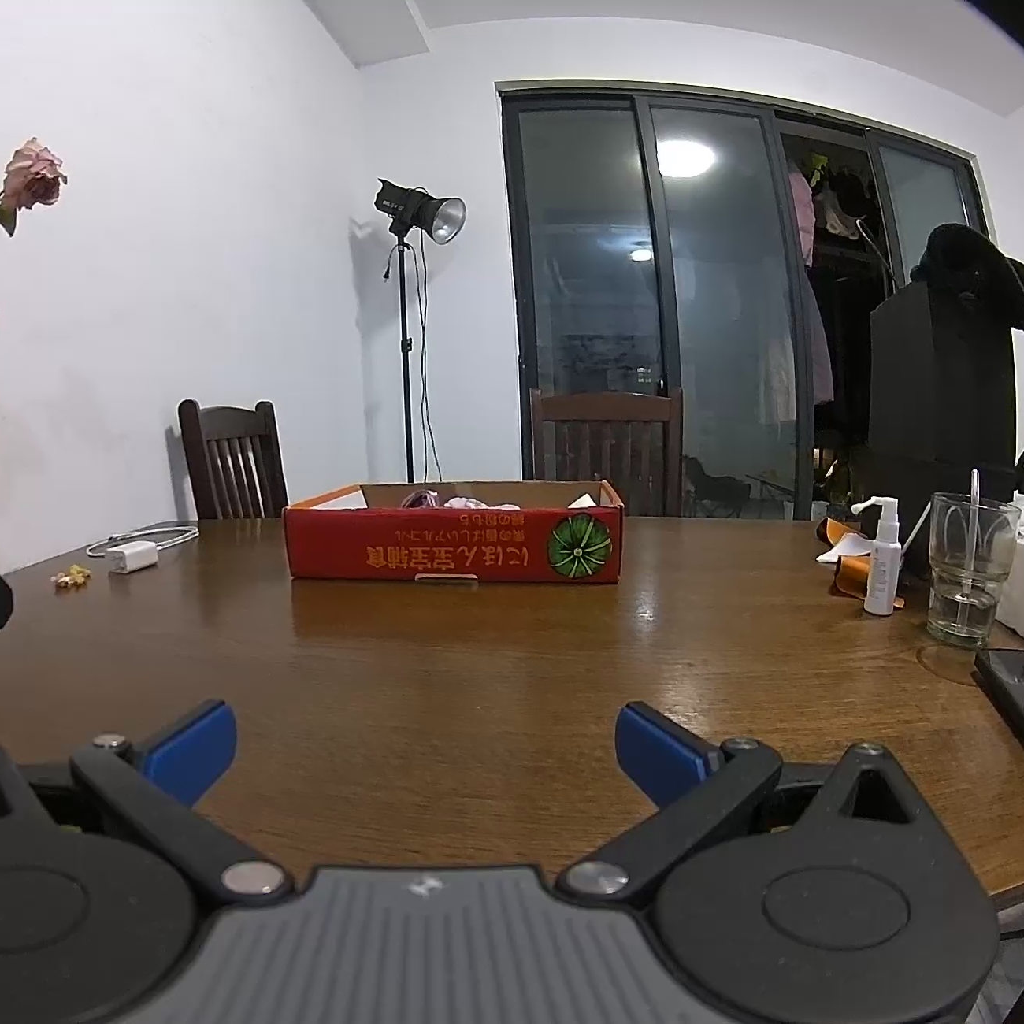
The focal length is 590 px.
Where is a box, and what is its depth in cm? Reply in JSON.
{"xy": [354, 531], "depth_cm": 55.6}
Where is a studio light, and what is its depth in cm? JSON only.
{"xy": [410, 208], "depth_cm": 174.3}
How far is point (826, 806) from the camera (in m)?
0.063
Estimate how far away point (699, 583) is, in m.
0.506
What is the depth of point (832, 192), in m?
1.999
